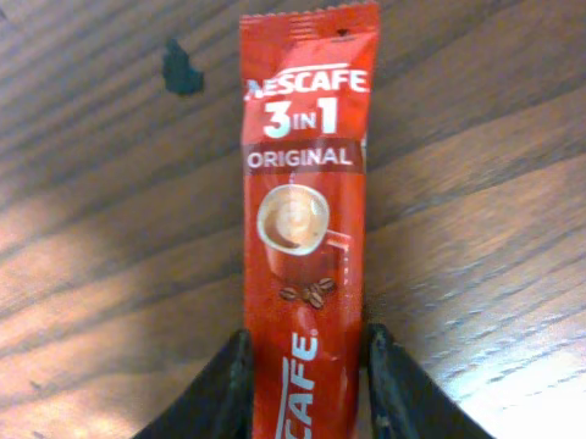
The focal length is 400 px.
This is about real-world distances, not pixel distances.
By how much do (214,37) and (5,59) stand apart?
63 millimetres

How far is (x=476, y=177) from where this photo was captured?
0.095 metres

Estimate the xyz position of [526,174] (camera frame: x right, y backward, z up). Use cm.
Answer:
(5.7, -9.4, 1.1)

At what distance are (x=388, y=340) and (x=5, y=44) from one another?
133mm

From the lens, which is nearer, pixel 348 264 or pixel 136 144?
pixel 348 264

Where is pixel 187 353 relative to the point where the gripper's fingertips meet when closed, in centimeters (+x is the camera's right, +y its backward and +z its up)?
(-3.0, -1.1, -0.1)

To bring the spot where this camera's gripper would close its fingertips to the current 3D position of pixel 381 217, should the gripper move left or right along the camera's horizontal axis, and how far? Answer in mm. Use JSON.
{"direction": "right", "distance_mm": 20}

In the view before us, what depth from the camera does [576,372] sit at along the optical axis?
91 millimetres

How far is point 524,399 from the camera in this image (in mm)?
93

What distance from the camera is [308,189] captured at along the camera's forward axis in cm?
8.2

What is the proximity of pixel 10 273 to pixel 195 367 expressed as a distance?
6.0cm

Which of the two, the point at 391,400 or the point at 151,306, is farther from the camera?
the point at 151,306

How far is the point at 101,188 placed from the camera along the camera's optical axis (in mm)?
110

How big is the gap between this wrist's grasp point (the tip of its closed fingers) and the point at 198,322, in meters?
0.030

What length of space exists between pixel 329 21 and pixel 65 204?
8.5 centimetres

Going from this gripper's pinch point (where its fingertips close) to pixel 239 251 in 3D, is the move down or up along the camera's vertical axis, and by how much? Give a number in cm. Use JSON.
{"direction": "up", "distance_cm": 2.6}

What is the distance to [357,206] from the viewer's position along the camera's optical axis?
84 mm

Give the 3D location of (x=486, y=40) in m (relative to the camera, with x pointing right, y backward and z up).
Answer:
(0.048, -0.096, 0.044)

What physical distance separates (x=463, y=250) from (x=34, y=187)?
117 mm

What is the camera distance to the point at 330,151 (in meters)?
0.082

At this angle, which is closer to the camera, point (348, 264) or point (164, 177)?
point (348, 264)

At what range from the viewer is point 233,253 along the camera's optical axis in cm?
10.4

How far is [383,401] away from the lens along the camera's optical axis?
0.074 meters

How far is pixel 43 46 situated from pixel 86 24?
0.047 ft

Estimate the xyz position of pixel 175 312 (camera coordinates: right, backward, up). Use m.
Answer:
(-0.031, -0.106, -0.025)
